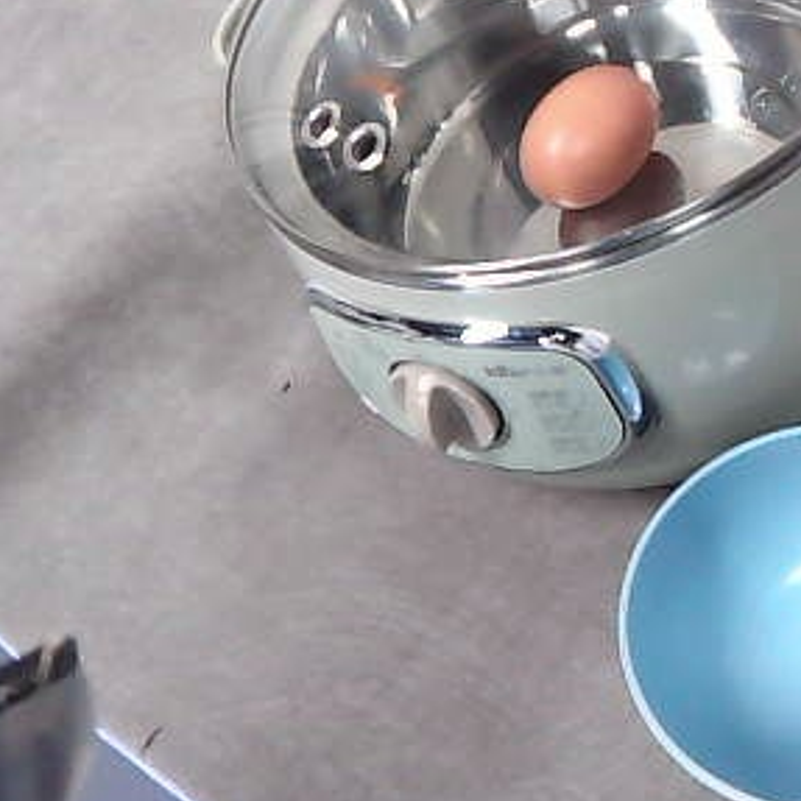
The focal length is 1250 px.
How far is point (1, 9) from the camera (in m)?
0.81
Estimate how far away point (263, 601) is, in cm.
48.7
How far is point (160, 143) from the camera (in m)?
0.67
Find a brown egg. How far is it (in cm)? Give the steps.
Location: (595, 124)
Edges: (533, 192), (643, 82)
Apparent size = √((643 - 533)² + (192 - 82)²) = 156 px
Actual size ≈ 5.6 cm
Distance from the camera = focal length · actual size / apparent size = 1250 · 5.6 / 156 = 44.9 cm
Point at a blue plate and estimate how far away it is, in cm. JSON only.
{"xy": [799, 584], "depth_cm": 40.4}
